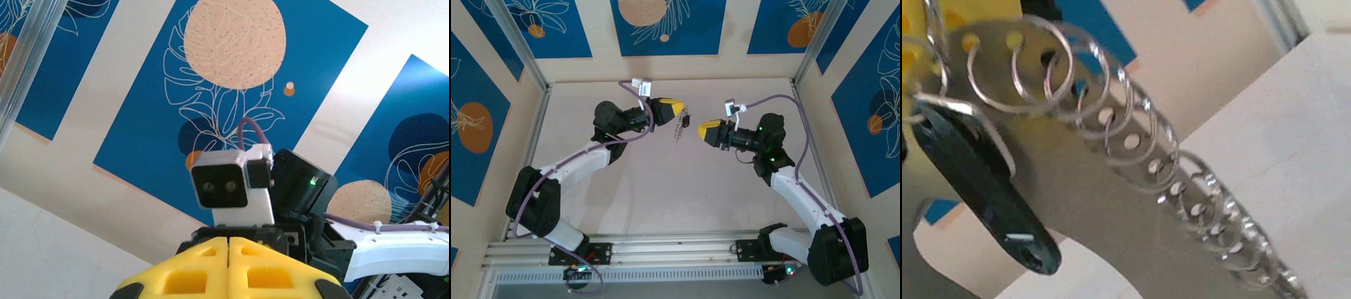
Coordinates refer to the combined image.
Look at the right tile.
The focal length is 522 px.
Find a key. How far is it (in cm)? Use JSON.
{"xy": [991, 194], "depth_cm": 11.5}
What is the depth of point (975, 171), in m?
0.114
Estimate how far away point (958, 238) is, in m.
0.813
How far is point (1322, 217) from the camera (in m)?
0.503
